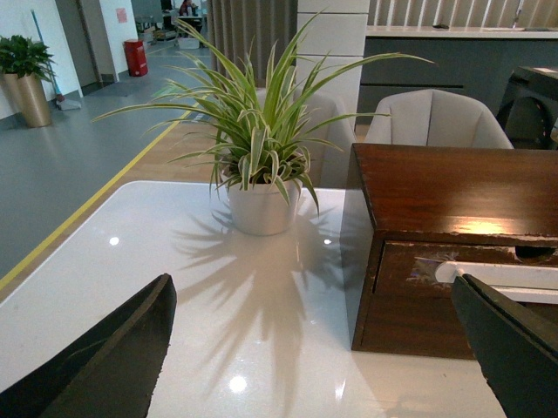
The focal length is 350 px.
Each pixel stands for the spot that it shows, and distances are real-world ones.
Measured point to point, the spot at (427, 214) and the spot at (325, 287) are 25 cm apart.
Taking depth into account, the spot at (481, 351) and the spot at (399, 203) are 34 cm apart.
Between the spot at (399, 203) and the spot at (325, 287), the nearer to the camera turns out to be the spot at (399, 203).
